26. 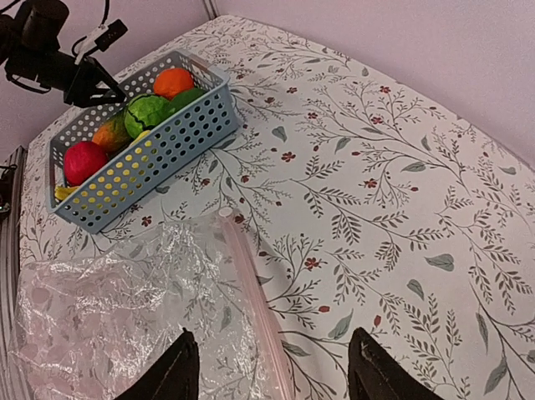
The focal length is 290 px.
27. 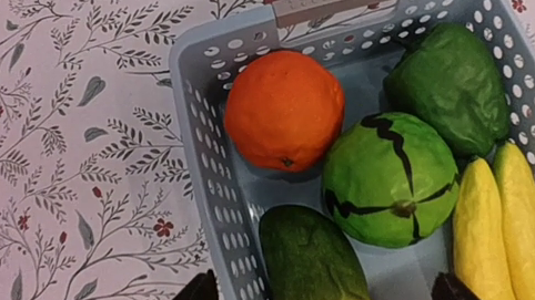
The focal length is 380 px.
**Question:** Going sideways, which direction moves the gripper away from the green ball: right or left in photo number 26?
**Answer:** Right

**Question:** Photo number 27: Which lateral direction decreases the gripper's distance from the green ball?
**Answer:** Right

